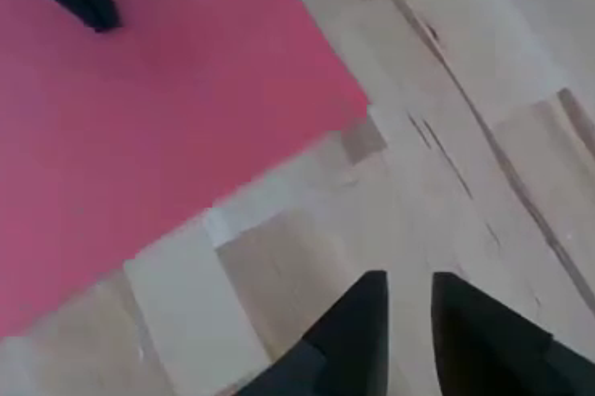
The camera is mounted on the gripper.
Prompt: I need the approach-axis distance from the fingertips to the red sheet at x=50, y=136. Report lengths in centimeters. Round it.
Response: 13 cm

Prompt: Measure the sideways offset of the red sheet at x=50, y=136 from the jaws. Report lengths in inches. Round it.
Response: Left 6 in

